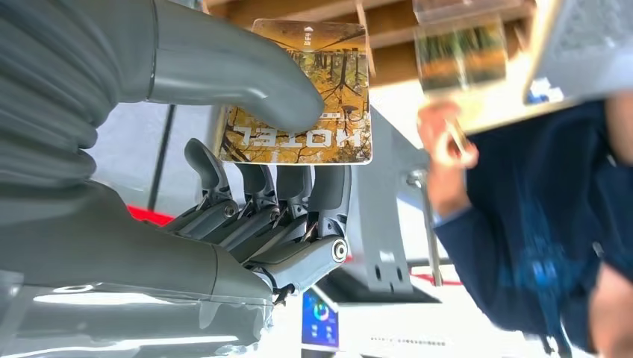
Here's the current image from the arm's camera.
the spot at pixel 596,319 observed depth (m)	0.610
